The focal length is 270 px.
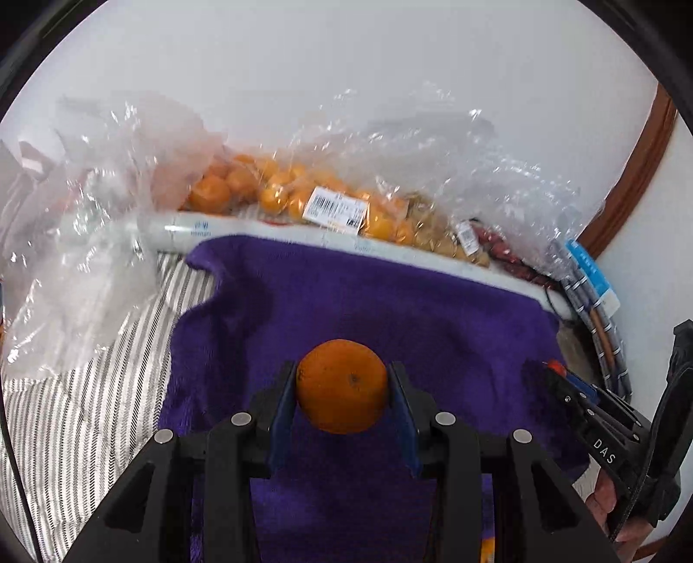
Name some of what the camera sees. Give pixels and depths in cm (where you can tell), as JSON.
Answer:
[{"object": "grey-and-white striped cover", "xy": [86, 415]}, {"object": "orange", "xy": [341, 392], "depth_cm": 10.0}, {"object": "purple towel", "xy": [368, 303], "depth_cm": 21.2}, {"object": "plain white wall", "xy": [346, 65]}]

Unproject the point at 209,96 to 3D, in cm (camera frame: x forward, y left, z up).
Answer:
(20.9, 15.2, 23.3)

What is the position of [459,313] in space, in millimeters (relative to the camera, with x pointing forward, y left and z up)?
(235, -111, -12)

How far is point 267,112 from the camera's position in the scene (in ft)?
0.79

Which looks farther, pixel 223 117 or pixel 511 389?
pixel 223 117

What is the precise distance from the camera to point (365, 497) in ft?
0.41

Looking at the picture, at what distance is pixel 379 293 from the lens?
0.21 meters

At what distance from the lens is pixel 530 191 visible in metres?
0.30

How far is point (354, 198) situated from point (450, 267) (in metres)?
0.12

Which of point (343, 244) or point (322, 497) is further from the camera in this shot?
point (343, 244)

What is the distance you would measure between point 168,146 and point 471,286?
282mm

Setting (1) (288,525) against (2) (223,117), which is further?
(2) (223,117)

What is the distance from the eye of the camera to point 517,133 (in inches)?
10.88

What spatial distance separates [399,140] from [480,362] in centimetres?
25.8

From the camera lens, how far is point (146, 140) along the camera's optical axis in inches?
4.47

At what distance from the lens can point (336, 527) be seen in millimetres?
108

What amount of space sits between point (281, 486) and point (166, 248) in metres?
0.20

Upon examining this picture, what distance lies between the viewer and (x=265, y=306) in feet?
0.60
